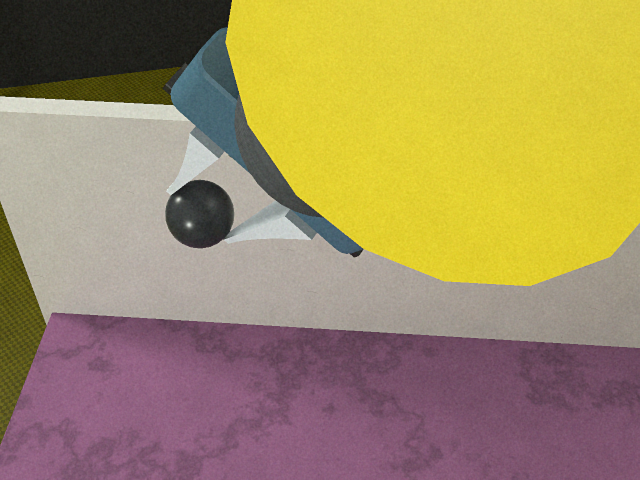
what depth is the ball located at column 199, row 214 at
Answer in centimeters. 44.1 centimetres
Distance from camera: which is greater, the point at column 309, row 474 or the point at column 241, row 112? the point at column 309, row 474
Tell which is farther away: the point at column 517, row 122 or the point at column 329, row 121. the point at column 329, row 121
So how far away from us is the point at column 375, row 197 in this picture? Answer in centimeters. 20.2 centimetres
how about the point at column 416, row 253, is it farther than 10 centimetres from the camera yes
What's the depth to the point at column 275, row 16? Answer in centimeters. 18.0 centimetres
